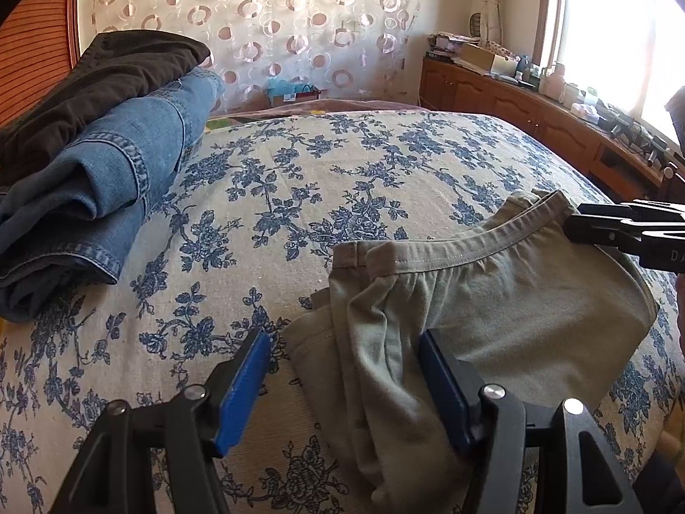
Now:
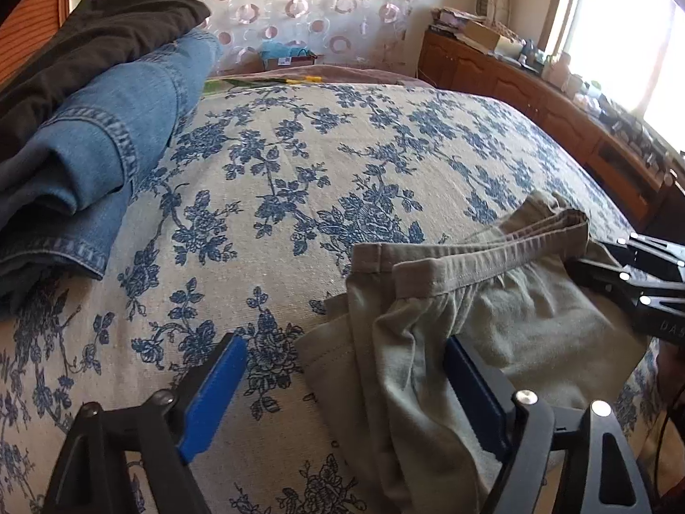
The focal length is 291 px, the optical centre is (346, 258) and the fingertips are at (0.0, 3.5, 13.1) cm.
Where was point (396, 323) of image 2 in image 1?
[366, 301]
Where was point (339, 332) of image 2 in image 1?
[321, 319]
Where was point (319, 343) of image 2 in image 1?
[303, 330]
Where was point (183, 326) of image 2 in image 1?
[186, 322]
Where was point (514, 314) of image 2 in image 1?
[495, 298]
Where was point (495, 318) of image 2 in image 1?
[475, 302]
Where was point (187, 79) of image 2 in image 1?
[191, 112]
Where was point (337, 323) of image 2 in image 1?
[319, 312]
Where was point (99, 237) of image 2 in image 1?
[115, 246]
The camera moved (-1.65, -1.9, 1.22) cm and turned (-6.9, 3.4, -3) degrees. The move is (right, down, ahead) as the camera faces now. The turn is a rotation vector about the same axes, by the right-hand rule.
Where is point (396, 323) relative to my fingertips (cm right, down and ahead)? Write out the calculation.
Match in image 1: (366, 301)
Lens distortion: small
Without the rotation = (366, 301) rotated by (6.9, -3.4, 3) degrees = (347, 266)
Disparity in y = 266 - 323 = -57 px
Pixels from centre = 266 - 258 = 8 px
Depth = (focal length * move down - pixels from centre * move ahead) / disparity = (291 * (-1.9) - 8 * 1.22) / (-57) = (-552.9 - 9.76) / (-57) = -562.66 / (-57) = 9.9 cm
Right of the camera = (x - centre x) * depth / focal length = (396 - 346) * 9.9 / 291 = 1.7 cm
Down from the camera = (y - centre y) * depth / focal length = (323 - 258) * 9.9 / 291 = 2.2 cm
From the fingertips = (right, down, depth) - fingertips = (1.7, 2.2, 9.9) - (0.0, 3.5, 13.1) = (1.7, -1.3, -3.2) cm
Between the fingers? no
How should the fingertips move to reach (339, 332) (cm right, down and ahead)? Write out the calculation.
Match in image 1: (321, 319)
Lens distortion: small
Without the rotation = (321, 319) rotated by (6.9, -3.4, 3) degrees = (302, 282)
Disparity in y = 282 - 332 = -50 px
Pixels from centre = 282 - 258 = 24 px
Depth = (focal length * move down - pixels from centre * move ahead) / disparity = (291 * (-1.9) - 24 * 1.22) / (-50) = (-552.9 - 29.28) / (-50) = -582.18 / (-50) = 11.6 cm
Right of the camera = (x - centre x) * depth / focal length = (339 - 346) * 11.6 / 291 = -0.3 cm
Down from the camera = (y - centre y) * depth / focal length = (332 - 258) * 11.6 / 291 = 2.9 cm
From the fingertips = (right, down, depth) - fingertips = (-0.3, 2.9, 11.6) - (0.0, 3.5, 13.1) = (-0.3, -0.6, -1.5) cm
Between the fingers? yes
